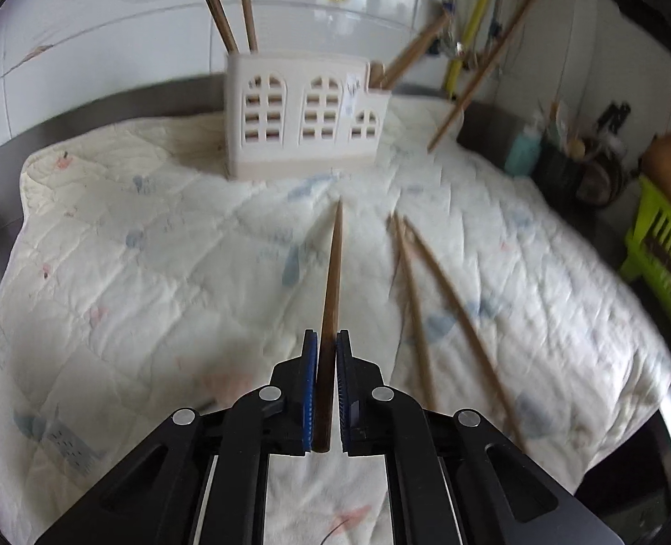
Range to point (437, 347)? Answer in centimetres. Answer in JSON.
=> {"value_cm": 17.0}
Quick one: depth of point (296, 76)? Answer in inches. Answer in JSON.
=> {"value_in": 8.7}
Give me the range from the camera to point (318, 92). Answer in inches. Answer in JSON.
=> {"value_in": 9.6}
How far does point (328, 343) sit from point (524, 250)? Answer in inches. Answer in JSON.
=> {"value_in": 10.7}
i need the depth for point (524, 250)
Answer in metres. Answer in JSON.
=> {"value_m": 0.272}
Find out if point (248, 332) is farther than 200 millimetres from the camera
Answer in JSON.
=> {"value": false}
